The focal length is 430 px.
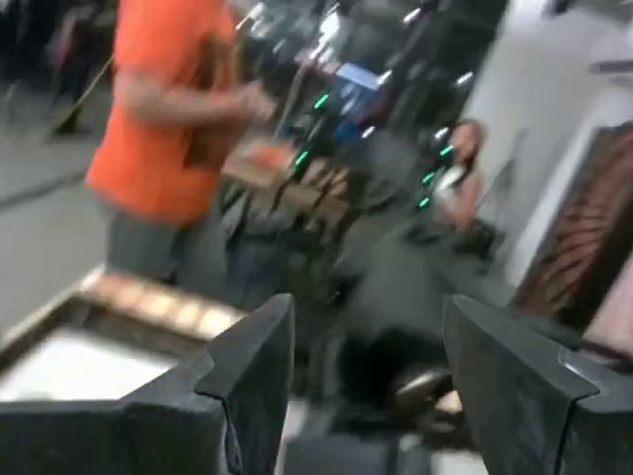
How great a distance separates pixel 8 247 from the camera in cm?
228.9

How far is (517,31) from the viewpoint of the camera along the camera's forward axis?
166.74 inches

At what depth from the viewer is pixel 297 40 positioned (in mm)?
4323

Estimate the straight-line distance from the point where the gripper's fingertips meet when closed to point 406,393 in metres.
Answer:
0.13

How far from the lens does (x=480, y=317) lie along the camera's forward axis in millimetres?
87

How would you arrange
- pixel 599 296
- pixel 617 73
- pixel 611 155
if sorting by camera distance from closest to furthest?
1. pixel 599 296
2. pixel 611 155
3. pixel 617 73

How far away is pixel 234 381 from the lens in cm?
6.3

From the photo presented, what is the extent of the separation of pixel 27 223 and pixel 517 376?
3048 millimetres

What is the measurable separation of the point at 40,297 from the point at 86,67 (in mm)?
2854

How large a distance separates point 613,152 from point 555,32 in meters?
1.99

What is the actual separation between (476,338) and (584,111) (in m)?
5.12

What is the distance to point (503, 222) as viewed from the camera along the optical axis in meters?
4.70

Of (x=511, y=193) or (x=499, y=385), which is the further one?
(x=511, y=193)

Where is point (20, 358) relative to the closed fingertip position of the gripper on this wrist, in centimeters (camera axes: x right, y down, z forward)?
(-40.3, 13.9, 46.0)

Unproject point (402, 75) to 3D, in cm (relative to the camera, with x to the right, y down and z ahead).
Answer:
(87.0, -162.1, 427.5)

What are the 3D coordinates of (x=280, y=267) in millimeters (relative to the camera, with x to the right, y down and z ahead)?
(-241, 200, 2885)

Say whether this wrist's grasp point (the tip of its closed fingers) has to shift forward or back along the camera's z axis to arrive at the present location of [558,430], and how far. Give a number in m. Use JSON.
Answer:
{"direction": "back", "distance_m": 0.050}

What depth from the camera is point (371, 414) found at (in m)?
0.22

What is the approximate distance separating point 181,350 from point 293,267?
227.3cm

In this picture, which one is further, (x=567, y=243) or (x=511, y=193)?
(x=511, y=193)

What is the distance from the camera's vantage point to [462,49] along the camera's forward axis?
171.93 inches

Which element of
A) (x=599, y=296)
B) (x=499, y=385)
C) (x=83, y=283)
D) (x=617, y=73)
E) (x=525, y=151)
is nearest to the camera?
(x=499, y=385)

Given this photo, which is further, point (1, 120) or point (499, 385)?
point (1, 120)

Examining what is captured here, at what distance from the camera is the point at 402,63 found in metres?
4.23

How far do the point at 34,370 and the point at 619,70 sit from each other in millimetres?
4766

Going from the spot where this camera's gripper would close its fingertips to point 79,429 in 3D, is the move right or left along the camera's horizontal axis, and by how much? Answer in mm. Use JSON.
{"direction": "left", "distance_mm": 33}

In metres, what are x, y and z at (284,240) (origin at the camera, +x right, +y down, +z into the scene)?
(-0.224, 0.024, 3.014)
